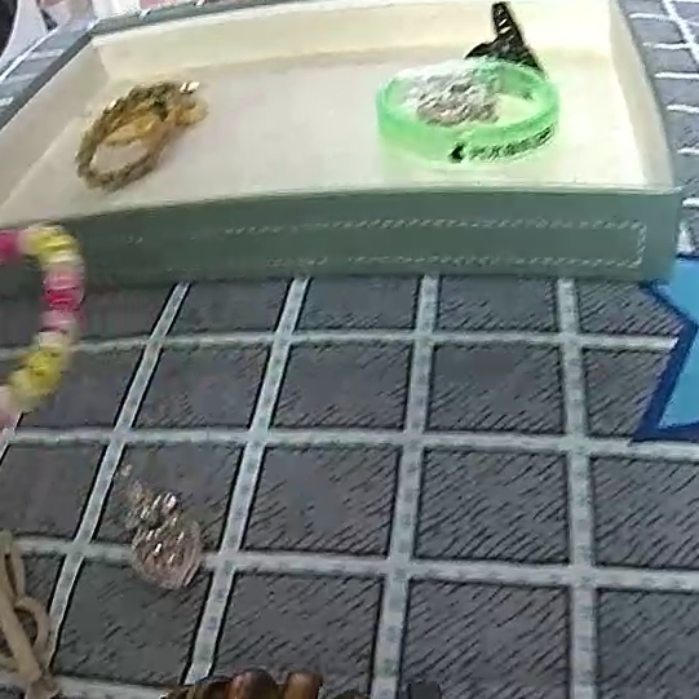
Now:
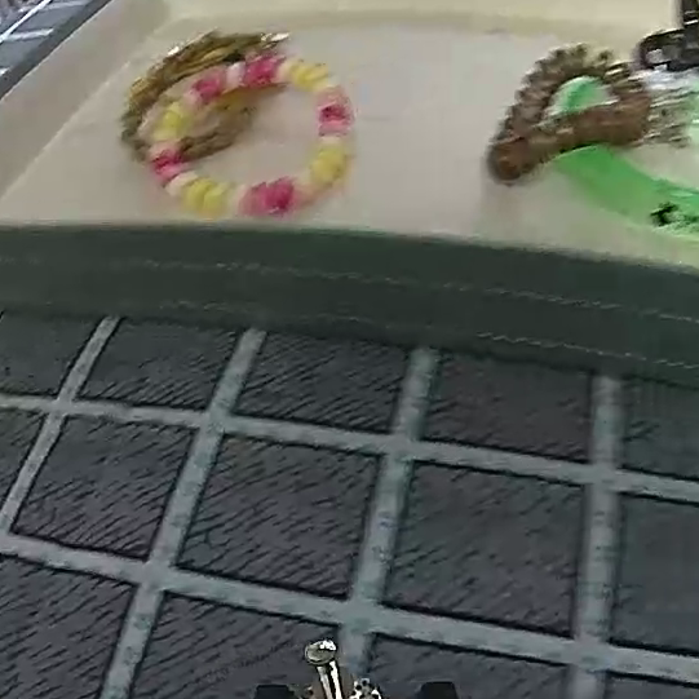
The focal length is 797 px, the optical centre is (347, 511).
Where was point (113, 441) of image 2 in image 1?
[87, 364]
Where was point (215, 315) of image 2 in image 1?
[153, 278]
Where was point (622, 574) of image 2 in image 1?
[435, 390]
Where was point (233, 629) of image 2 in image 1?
[173, 458]
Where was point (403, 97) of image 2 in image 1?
[287, 119]
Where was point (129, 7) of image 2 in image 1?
[75, 75]
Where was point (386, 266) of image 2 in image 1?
[263, 220]
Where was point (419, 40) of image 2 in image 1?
[301, 76]
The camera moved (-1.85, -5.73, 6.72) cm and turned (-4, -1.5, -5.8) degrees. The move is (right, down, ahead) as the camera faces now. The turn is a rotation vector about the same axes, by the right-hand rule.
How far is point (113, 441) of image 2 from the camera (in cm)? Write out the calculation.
Match in image 1: (87, 364)
Lens distortion: too large to triangulate
Depth by eye: about 17.9 cm
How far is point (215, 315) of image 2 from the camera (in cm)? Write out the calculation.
Match in image 1: (153, 278)
Lens distortion: too large to triangulate
Depth by eye: about 19.0 cm
